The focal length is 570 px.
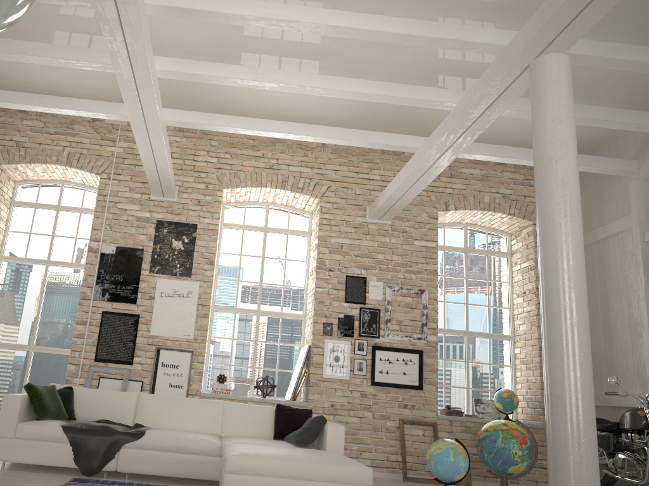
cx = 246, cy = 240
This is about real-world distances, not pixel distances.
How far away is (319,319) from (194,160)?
9.62 feet

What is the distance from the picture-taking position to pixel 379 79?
23.0 feet

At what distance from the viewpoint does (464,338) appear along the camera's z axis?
28.1 feet

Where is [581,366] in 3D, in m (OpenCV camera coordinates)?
(1.80, 0.68, 3.03)

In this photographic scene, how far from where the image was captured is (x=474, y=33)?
200 inches

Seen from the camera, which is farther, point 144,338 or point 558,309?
point 144,338

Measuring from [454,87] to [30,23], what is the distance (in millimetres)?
5138

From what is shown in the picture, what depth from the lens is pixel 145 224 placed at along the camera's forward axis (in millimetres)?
8026

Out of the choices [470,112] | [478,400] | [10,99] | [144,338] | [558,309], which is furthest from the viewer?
[478,400]

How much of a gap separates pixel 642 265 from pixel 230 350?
213 inches

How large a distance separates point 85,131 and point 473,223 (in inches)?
242

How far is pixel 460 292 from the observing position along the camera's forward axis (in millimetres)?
8756

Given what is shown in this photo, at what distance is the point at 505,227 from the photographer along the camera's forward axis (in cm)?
884

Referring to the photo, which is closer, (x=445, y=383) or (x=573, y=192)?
(x=573, y=192)

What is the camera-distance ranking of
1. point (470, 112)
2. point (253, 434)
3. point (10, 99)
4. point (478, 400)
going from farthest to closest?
point (478, 400) > point (10, 99) > point (253, 434) > point (470, 112)

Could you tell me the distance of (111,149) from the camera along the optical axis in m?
8.29

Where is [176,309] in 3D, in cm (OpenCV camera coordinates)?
(-96, 95, 771)

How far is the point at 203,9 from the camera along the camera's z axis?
4983mm

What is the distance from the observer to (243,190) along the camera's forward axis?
836 cm

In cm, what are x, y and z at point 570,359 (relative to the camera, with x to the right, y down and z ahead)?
(175, 65, 304)

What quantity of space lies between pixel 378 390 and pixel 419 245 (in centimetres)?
216

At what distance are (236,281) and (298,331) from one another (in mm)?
1192

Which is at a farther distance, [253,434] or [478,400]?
[478,400]
